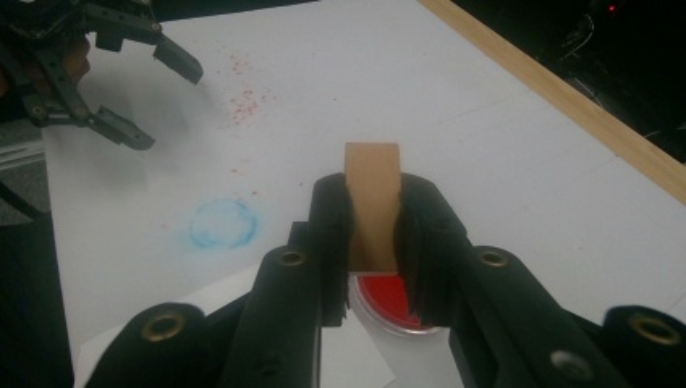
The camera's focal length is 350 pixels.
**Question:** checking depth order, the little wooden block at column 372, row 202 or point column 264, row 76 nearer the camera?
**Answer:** the little wooden block at column 372, row 202

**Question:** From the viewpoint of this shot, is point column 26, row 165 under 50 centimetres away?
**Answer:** no

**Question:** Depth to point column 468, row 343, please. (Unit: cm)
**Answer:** roughly 6.7 centimetres

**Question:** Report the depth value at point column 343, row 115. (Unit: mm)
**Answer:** roughly 356 millimetres

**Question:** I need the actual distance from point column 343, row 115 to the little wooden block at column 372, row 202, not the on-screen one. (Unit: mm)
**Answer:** roughly 273 millimetres

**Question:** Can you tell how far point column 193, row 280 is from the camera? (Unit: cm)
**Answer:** roughly 23.6 centimetres

